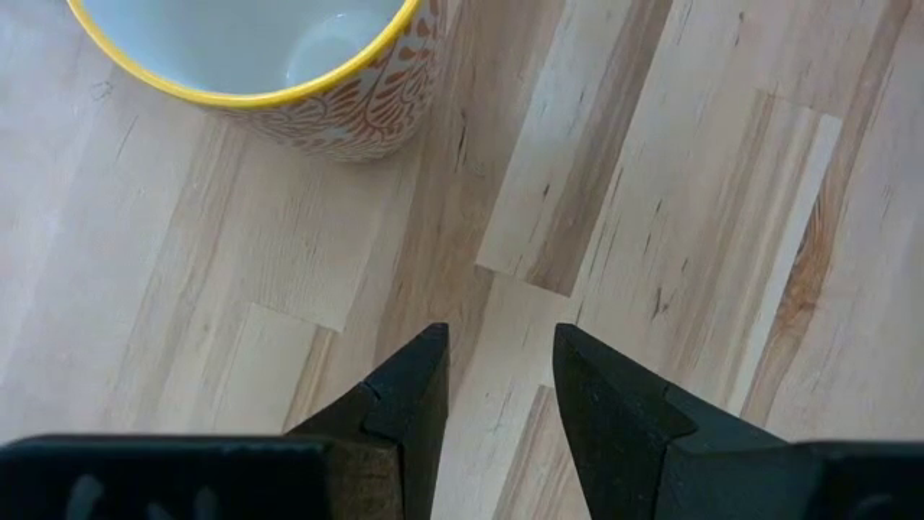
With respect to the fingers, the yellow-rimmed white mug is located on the left.
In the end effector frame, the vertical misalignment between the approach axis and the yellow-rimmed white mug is 5.2 cm up.
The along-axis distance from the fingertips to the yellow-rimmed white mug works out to 2.1 cm.
